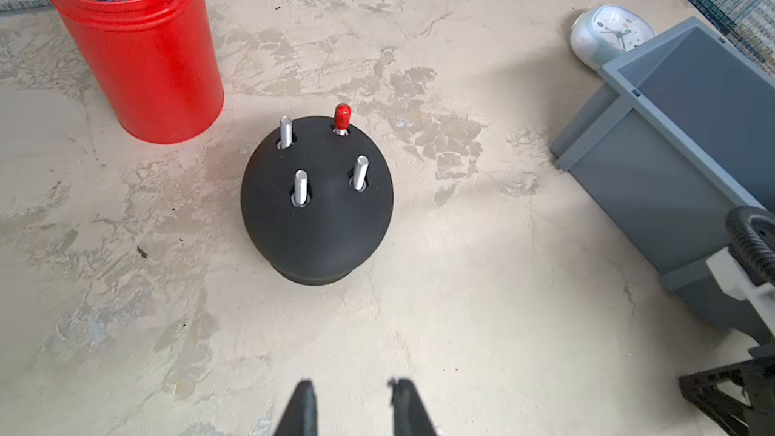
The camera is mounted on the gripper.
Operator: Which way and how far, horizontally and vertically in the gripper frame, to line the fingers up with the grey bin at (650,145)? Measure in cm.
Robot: 25cm to the right; 5cm down
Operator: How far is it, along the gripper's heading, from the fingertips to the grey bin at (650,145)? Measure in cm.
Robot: 26cm
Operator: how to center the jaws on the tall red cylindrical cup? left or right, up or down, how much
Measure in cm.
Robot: 16cm to the left; 3cm up
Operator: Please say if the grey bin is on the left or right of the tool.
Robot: right
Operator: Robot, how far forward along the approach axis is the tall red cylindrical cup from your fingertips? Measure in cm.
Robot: 24cm
